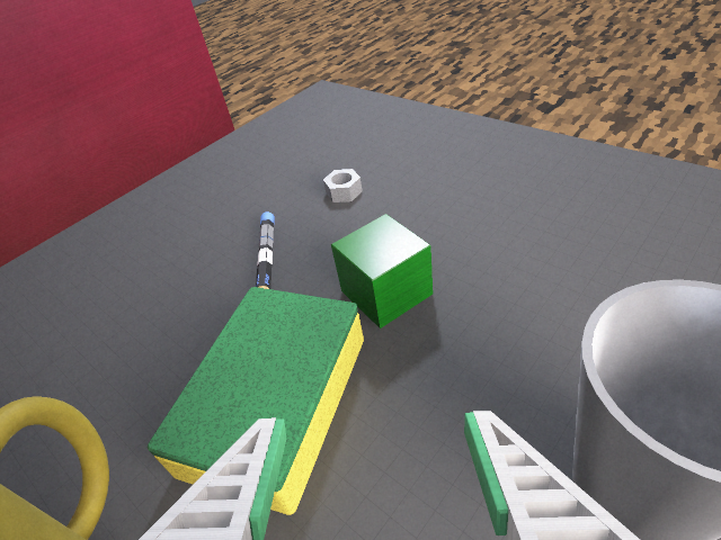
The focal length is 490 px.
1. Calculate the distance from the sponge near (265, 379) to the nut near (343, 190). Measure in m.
0.184 m
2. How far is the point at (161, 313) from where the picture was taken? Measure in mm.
317 mm
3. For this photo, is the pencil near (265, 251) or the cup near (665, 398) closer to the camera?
the cup
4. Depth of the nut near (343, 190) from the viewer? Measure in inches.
14.7 in
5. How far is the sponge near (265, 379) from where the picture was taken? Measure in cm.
23.0 cm
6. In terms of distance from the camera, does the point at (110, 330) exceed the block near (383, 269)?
yes
